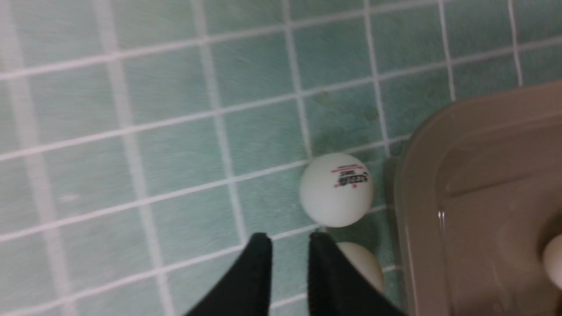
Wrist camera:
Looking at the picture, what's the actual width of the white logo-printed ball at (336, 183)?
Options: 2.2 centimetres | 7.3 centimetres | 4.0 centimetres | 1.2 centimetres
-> 4.0 centimetres
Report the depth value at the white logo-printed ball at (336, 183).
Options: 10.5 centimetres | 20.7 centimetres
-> 20.7 centimetres
